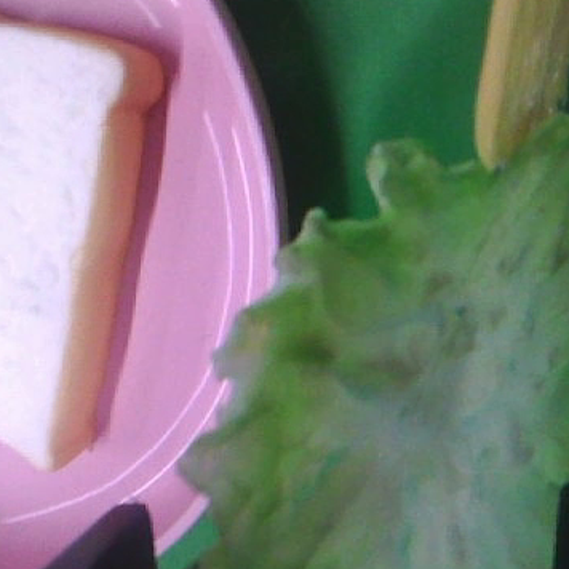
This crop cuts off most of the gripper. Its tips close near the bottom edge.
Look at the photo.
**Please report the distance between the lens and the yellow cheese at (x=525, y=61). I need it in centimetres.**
I'd estimate 12.3 centimetres.

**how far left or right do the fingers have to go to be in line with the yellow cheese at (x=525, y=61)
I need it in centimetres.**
Best guess: 2.8 centimetres right.

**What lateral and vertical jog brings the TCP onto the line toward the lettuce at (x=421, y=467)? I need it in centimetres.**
1.5 centimetres right and 0.0 centimetres up, roughly.

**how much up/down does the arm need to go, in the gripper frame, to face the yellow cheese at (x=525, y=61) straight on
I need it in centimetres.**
Go 6.9 centimetres up.

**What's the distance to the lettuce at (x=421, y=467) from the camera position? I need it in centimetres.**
Maybe 14.3 centimetres.

